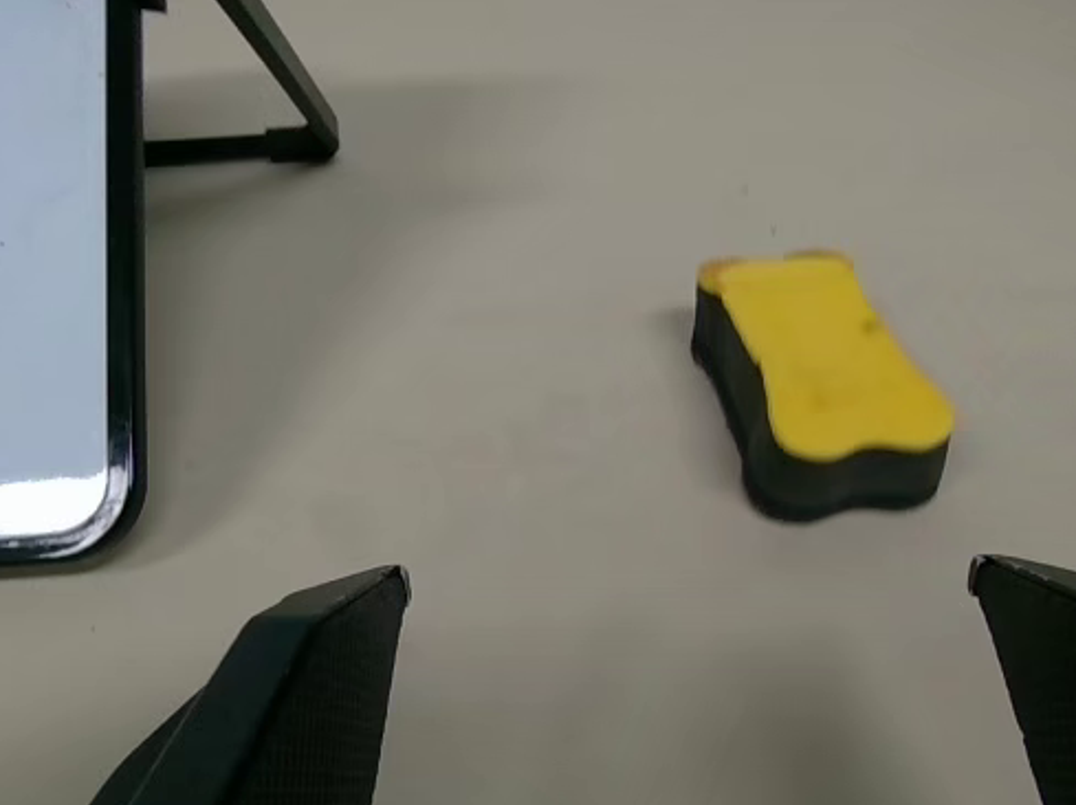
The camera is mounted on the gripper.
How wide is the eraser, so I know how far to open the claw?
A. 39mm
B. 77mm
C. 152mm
A
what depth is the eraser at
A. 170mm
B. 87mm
A
